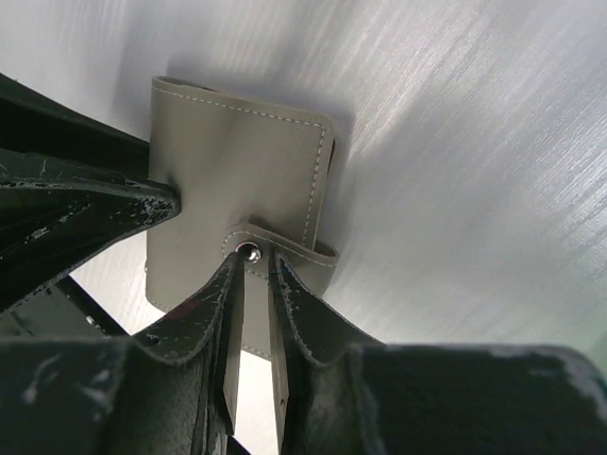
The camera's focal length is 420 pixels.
- distance camera the snap strap
If it isn't there, say 'None'.
- I'd estimate 149 mm.
- Any card holder in view?
- Yep
